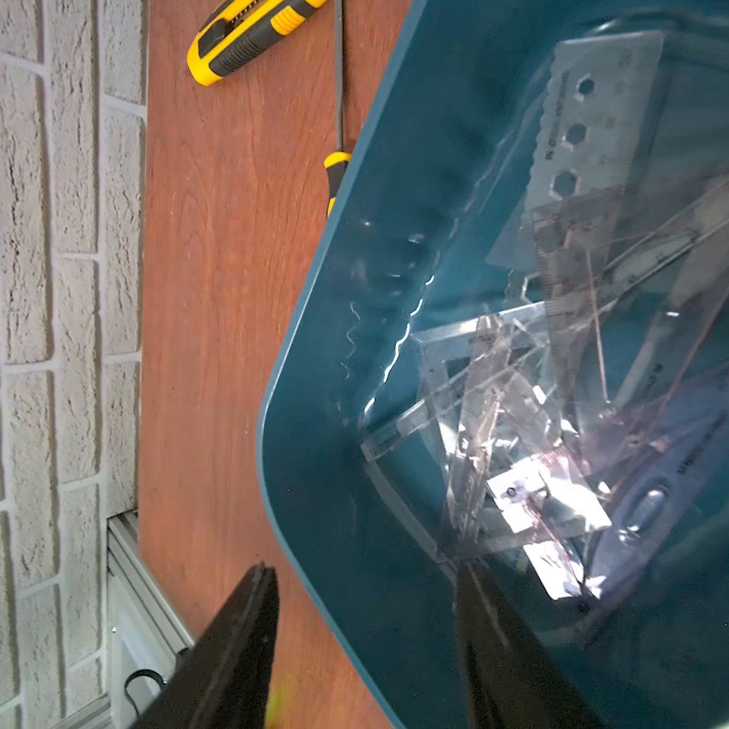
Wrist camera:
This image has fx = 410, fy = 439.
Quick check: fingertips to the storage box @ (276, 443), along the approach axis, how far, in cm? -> 9.5
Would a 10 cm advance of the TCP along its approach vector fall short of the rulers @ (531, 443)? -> no
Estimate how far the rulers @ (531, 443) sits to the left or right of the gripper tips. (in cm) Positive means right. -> 6.4
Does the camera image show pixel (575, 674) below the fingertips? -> yes
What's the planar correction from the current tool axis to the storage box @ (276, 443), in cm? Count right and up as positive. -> -4.8, -3.2
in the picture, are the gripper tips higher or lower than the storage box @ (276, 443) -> lower
